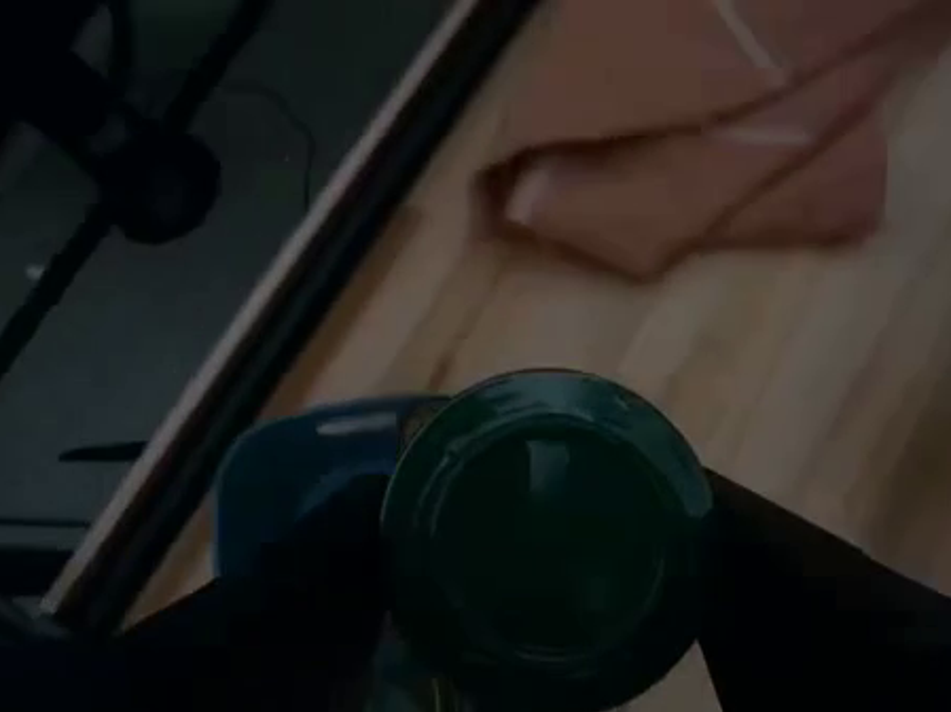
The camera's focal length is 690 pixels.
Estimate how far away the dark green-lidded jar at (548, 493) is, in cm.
8.7
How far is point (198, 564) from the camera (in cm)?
31.4
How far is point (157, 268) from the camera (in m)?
1.378
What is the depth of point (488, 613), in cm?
8.8
